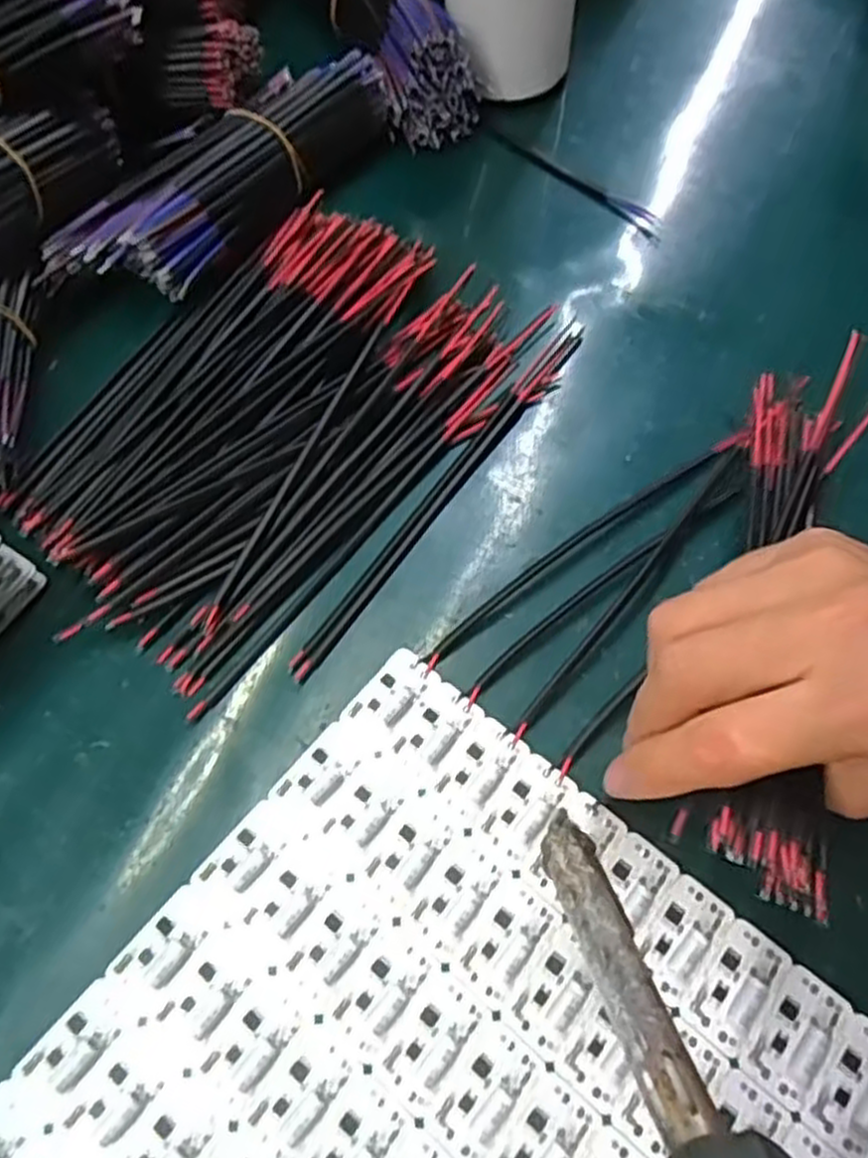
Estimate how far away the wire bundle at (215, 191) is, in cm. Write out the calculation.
Edges: (55, 273), (370, 56)
Physical size ~ 17.4 cm
Size in the image = sqrt((370 - 55)**2 + (273 - 56)**2) = 383 px
Focal length ~ 790 px
Distance from the camera = focal length * physical size / size in the image = 790 * 17.4 / 383 = 35.9 cm
